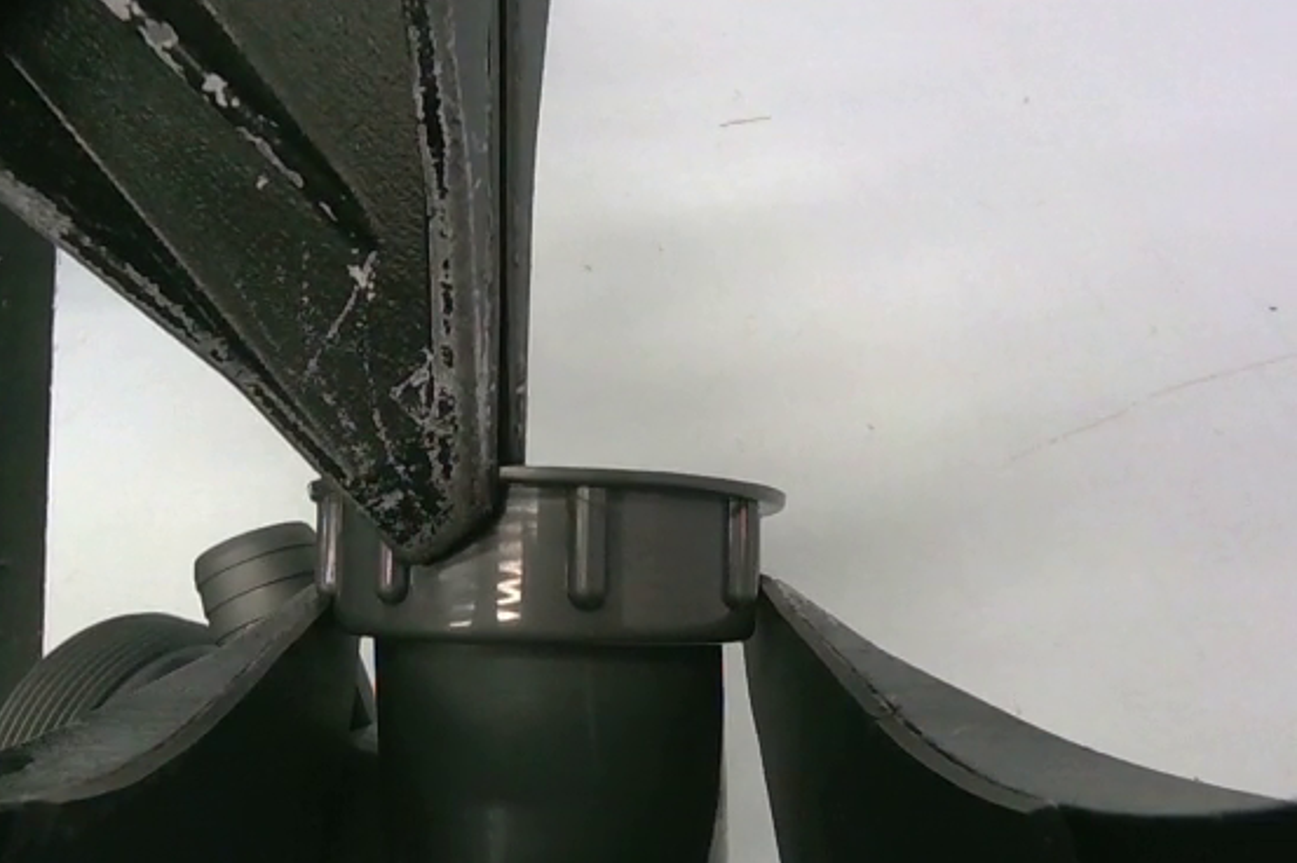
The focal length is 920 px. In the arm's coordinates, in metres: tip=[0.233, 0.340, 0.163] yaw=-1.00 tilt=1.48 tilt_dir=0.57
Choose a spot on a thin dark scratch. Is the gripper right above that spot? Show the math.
Thin dark scratch: pixel (1194, 383)
Spot straight below the gripper: (549, 599)
Gap right in the picture ≈ 0.265 m
Gap up in the picture ≈ 0.172 m
Picture right, in the arm's axes = (cos(yaw), sin(yaw)) = (cos(-1.00), sin(-1.00)) = (0.540, -0.841)
Picture up, in the arm's axes = (-sin(yaw), cos(yaw)) = (0.841, 0.540)
Move = gap right × picture right + gap up × picture up = 0.265 × (0.540, -0.841) + 0.172 × (0.841, 0.540) = (0.288, -0.130) m
Goal = tip + move = (0.233, 0.340) + (0.288, -0.130) = (0.521, 0.210) m
Length of the move = √(0.288² + (-0.130)²) = 0.316 m
Lined up (within 0.02 m)? 0.316 ≥ 0.02, so no
